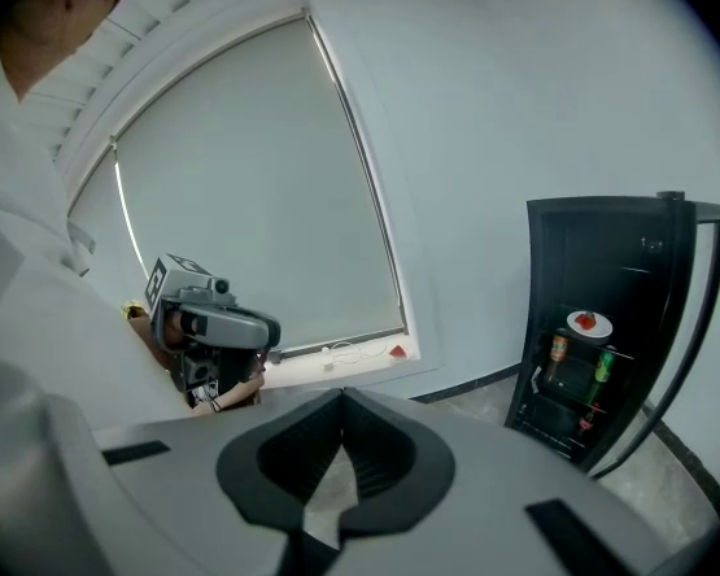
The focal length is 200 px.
> I need to know if the point at 218,214 is closer than 50 cm to the camera.
no
> What's the depth of the point at 361,168 in this frame?
83.5 cm
> distance from the point at 218,214 to the point at 299,174?
48.0 cm
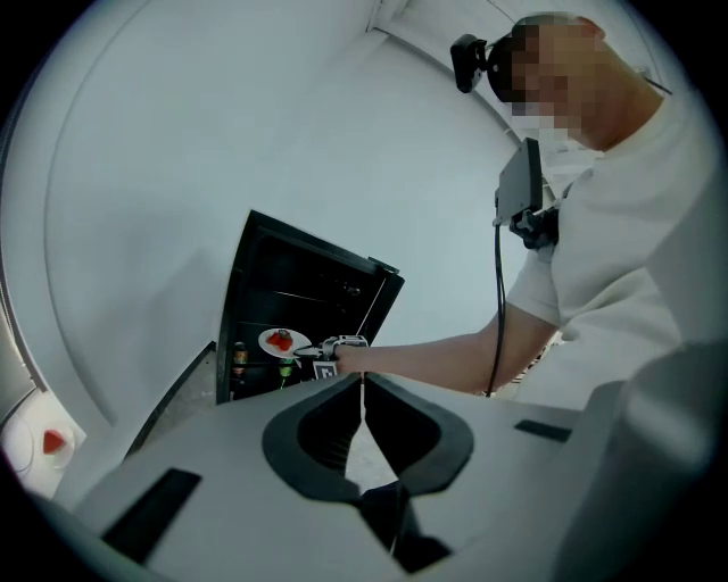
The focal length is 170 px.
> I need to know if the plate seen at 282,338 is closer than 100 cm to the camera.
yes
> What's the depth of the point at 410,239 in this frame?
104.8 cm
> distance from the point at 370,182 to the plate seen at 282,338?
90.9 cm
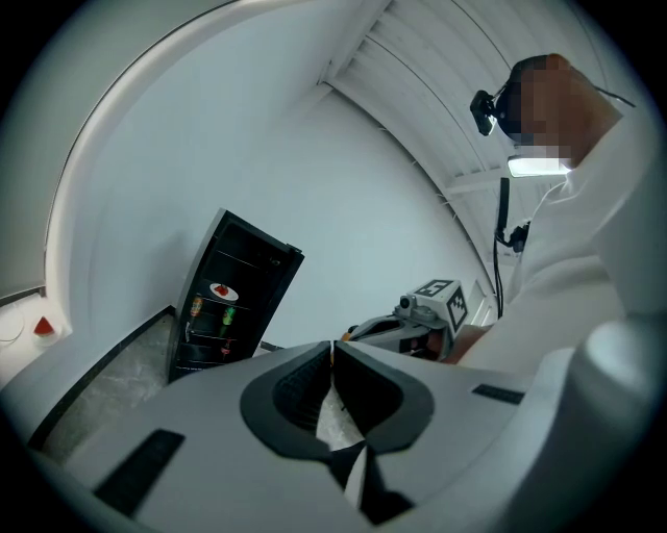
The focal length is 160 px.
> I need to know if the point at 262,148 is closer than 220 cm to the camera.
yes
> What's the depth of the point at 387,234 in this frame?
152.1 cm
> distance from the plate seen at 223,293 to the point at 387,234?
144.5 cm
